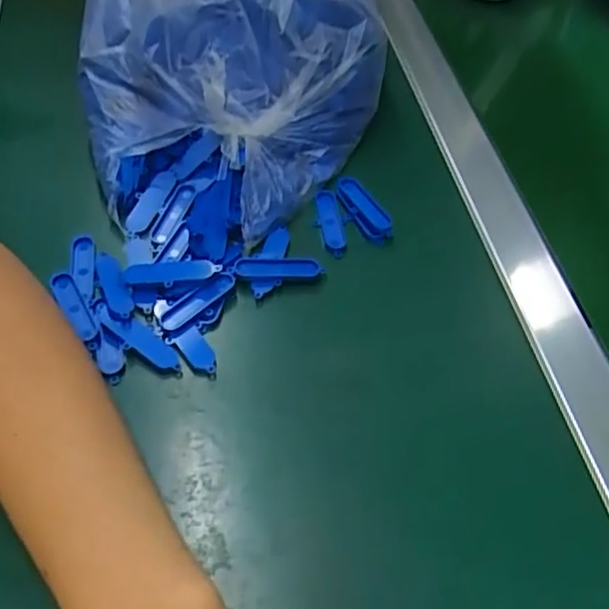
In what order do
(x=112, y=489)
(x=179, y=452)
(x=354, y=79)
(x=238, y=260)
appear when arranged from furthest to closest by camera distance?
(x=354, y=79), (x=238, y=260), (x=179, y=452), (x=112, y=489)

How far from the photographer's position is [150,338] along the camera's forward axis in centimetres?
34.3

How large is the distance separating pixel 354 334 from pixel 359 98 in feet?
0.561

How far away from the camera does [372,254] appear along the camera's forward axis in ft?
1.302

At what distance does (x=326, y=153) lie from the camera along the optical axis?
16.84 inches

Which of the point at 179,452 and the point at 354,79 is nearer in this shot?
the point at 179,452

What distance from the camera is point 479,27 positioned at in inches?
24.41

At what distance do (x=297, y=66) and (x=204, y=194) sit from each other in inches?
4.05

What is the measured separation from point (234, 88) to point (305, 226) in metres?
0.104

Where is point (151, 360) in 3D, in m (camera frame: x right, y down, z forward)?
(-0.085, 0.031, 0.335)

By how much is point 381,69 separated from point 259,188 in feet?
0.421

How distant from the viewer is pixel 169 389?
0.335 meters

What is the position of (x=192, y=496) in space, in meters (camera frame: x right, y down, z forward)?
(-0.055, 0.094, 0.298)

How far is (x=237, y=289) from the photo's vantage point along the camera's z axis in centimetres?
37.1

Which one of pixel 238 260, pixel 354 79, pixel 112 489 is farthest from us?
pixel 354 79

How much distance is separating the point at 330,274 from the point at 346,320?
3.3 cm

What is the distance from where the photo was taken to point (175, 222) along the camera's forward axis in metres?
0.391

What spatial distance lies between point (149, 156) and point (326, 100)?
0.127m

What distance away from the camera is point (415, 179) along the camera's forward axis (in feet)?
1.356

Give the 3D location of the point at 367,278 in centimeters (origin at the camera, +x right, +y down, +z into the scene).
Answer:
(4.1, -1.7, 38.9)

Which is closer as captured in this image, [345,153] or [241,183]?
[241,183]

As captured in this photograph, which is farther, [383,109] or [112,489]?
[383,109]

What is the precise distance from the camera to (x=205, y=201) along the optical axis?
0.400m
